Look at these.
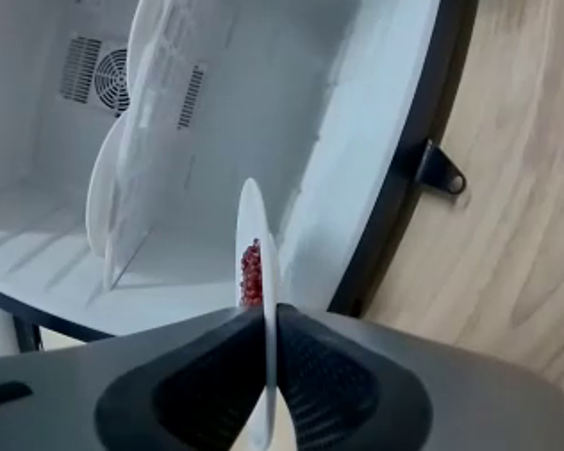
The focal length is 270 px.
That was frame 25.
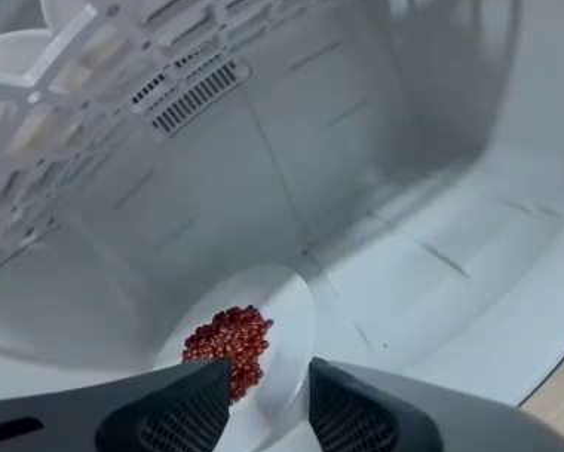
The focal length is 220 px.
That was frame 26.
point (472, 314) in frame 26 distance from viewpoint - 8.5 cm.
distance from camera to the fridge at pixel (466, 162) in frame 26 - 16.0 cm.
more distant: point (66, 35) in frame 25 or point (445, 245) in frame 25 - Point (66, 35) in frame 25.
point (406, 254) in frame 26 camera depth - 13.6 cm.
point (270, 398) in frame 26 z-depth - 10.5 cm.
